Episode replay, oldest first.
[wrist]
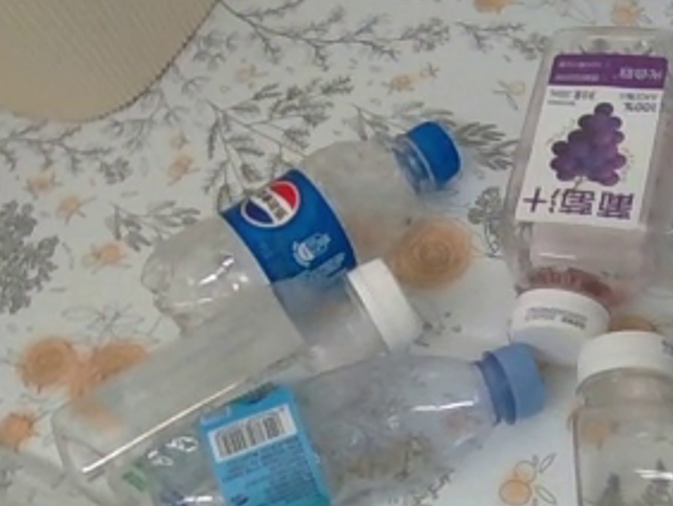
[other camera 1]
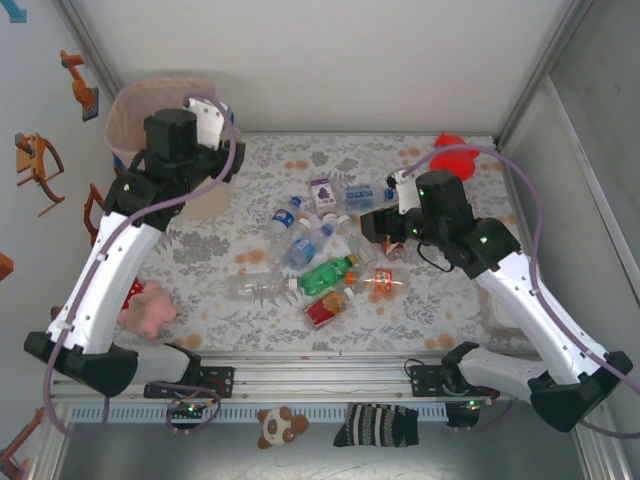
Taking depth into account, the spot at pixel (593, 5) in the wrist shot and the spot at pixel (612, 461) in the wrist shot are 281 mm apart.
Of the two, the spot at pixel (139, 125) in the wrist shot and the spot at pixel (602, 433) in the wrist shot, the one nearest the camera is the spot at pixel (602, 433) in the wrist shot.
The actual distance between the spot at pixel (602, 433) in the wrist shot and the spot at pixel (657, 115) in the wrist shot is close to 158 mm.
